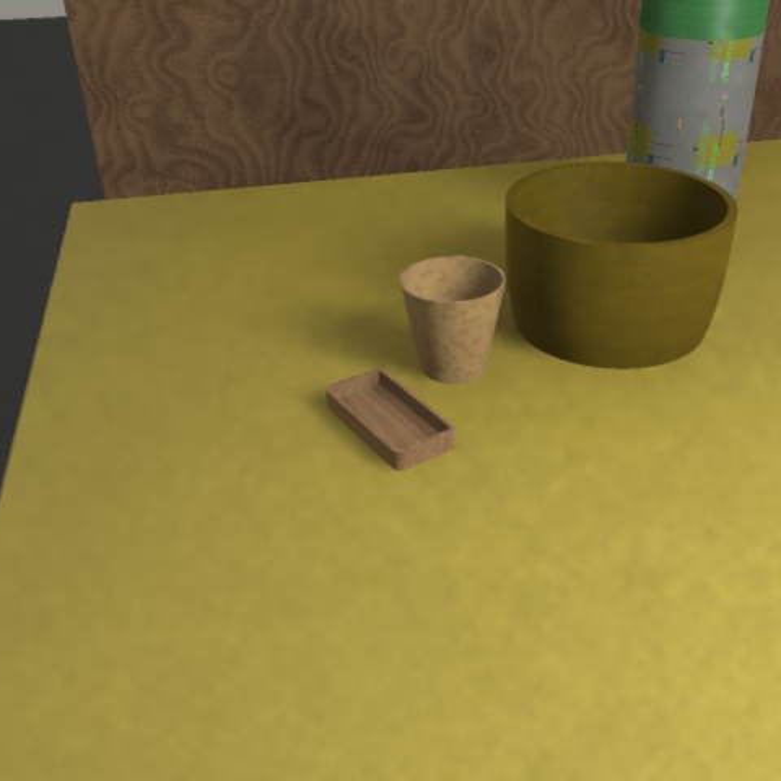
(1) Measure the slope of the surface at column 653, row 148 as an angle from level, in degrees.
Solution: Approximately 90°.
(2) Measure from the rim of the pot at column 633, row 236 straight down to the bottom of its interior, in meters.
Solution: Approximately 0.064 meters.
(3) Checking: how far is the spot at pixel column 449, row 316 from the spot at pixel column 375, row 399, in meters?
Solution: Approximately 0.054 meters.
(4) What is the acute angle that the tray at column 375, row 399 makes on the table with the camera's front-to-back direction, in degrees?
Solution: Approximately 31°.
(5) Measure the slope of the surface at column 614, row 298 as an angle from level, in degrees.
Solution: Approximately 88°.
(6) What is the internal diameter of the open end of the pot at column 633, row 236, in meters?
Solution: Approximately 0.107 meters.
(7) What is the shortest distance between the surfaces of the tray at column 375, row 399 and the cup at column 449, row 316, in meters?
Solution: Approximately 0.020 meters.
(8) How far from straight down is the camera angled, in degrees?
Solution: Approximately 57°.
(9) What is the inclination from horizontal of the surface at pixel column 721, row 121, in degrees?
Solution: Approximately 90°.
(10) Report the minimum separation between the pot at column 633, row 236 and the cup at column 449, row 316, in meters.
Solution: Approximately 0.015 meters.
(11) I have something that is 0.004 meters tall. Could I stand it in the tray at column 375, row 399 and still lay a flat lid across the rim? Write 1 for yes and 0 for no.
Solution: 1
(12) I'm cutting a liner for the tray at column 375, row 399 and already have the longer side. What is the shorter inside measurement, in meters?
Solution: Approximately 0.028 meters.
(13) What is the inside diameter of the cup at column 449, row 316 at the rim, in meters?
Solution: Approximately 0.047 meters.
